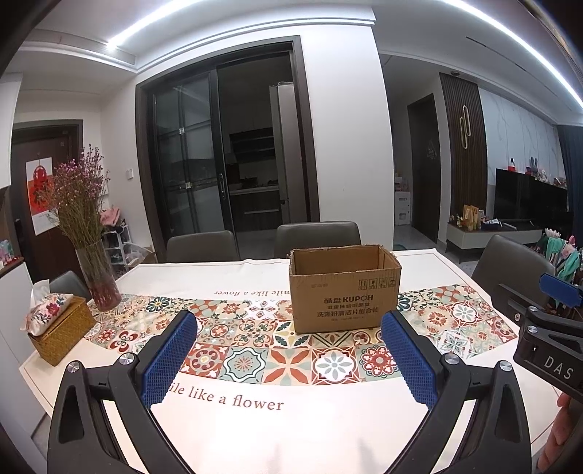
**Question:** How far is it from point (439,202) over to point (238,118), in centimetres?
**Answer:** ~340.1 cm

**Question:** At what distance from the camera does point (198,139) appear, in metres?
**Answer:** I'd say 1.631 m.

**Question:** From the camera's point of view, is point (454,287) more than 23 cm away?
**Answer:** Yes.

